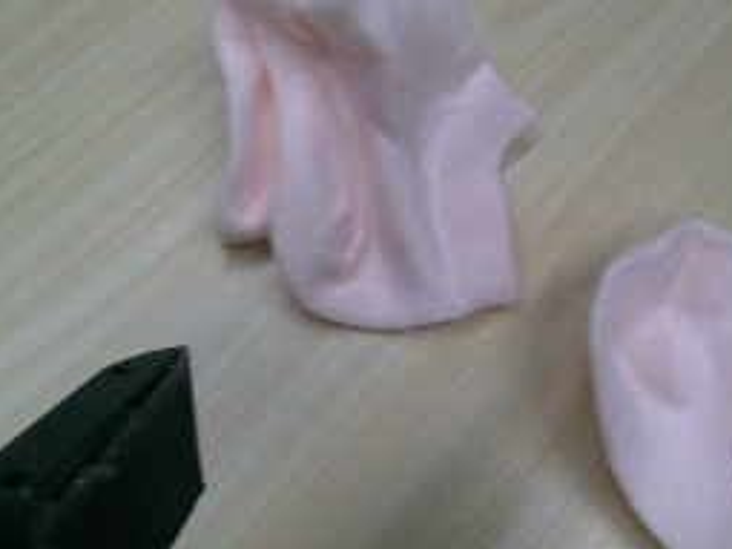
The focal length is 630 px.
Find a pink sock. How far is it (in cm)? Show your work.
Location: (380, 119)
Edge pixels: (231, 163), (500, 163)
Apparent span = 500 - 231 = 269 px
Physical span ≈ 7.2 cm
Distance = focal length * physical span / apparent span = 630 * 7.2 / 269 = 16.9 cm
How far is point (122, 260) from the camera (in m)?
0.164
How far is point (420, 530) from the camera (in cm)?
15.0
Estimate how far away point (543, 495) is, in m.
0.155
